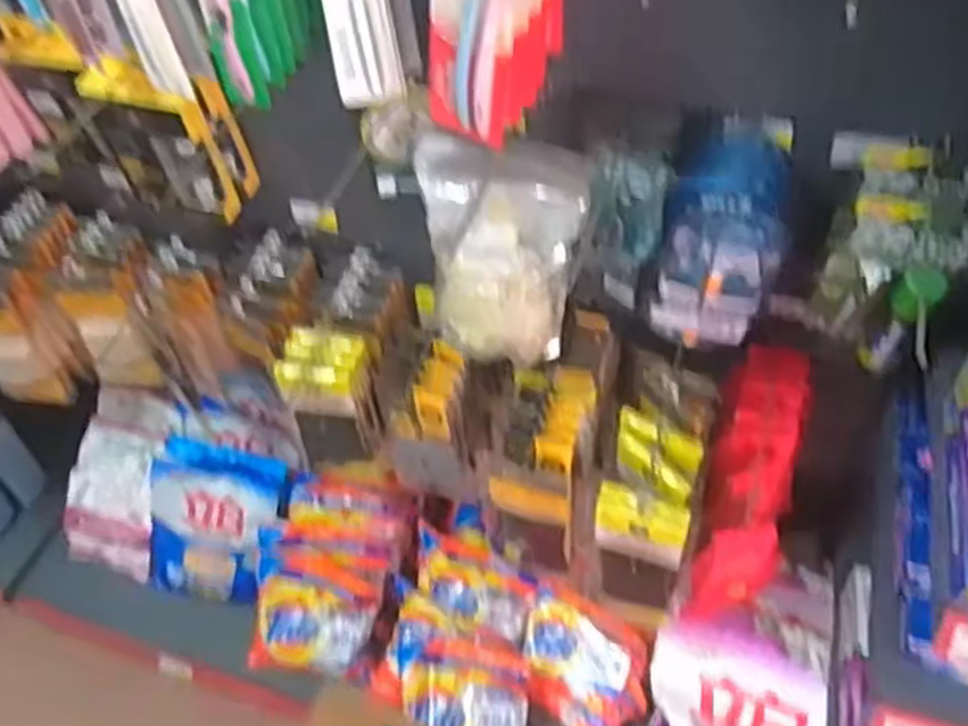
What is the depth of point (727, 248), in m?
0.75
